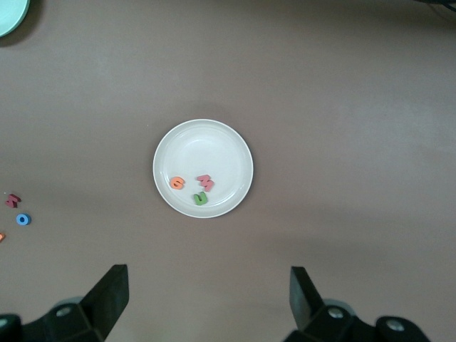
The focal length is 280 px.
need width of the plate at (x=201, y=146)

20.0cm

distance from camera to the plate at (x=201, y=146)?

55.7cm

